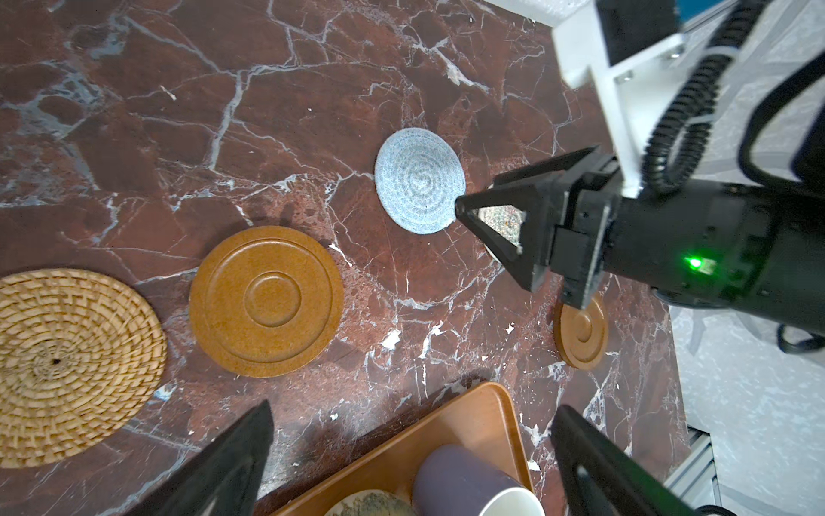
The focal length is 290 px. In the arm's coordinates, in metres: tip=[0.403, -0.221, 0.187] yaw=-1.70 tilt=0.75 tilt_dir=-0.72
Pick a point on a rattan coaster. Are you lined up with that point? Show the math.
Rattan coaster: at (81, 336)
Spot straight below the gripper: (315, 349)
Gap right in the picture ≈ -0.141 m
Gap up in the picture ≈ 0.017 m
Picture right, in the arm's axes = (cos(yaw), sin(yaw)) = (cos(-1.70), sin(-1.70)) = (-0.129, -0.992)
Picture up, in the arm's axes = (-sin(yaw), cos(yaw)) = (0.992, -0.129)
Move = gap right × picture right + gap up × picture up = -0.141 × (-0.129, -0.992) + 0.017 × (0.992, -0.129) = (0.035, 0.138) m
Target = tip + move = (0.403, -0.221) + (0.035, 0.138) = (0.438, -0.083) m
Length of the move = √(0.035² + 0.138²) = 0.142 m
Lined up (within 0.02 m)? 0.142 ≥ 0.02, so no
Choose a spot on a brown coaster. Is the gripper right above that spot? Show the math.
Brown coaster: at (267, 287)
Spot straight below the gripper: (315, 349)
Gap right in the picture ≈ -0.037 m
Gap up in the picture ≈ 0.047 m
Picture right, in the arm's axes = (cos(yaw), sin(yaw)) = (cos(-1.70), sin(-1.70)) = (-0.129, -0.992)
Picture up, in the arm's axes = (-sin(yaw), cos(yaw)) = (0.992, -0.129)
Move = gap right × picture right + gap up × picture up = -0.037 × (-0.129, -0.992) + 0.047 × (0.992, -0.129) = (0.051, 0.031) m
Target = tip + move = (0.403, -0.221) + (0.051, 0.031) = (0.454, -0.190) m
Length of the move = √(0.051² + 0.031²) = 0.060 m
Lined up (within 0.02 m)? 0.060 ≥ 0.02, so no
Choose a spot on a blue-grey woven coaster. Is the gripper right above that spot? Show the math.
Blue-grey woven coaster: at (419, 173)
Spot straight below the gripper: (315, 349)
Gap right in the picture ≈ 0.098 m
Gap up in the picture ≈ 0.159 m
Picture right, in the arm's axes = (cos(yaw), sin(yaw)) = (cos(-1.70), sin(-1.70)) = (-0.129, -0.992)
Picture up, in the arm's axes = (-sin(yaw), cos(yaw)) = (0.992, -0.129)
Move = gap right × picture right + gap up × picture up = 0.098 × (-0.129, -0.992) + 0.159 × (0.992, -0.129) = (0.145, -0.118) m
Target = tip + move = (0.403, -0.221) + (0.145, -0.118) = (0.548, -0.339) m
Length of the move = √(0.145² + (-0.118)²) = 0.187 m
Lined up (within 0.02 m)? 0.187 ≥ 0.02, so no
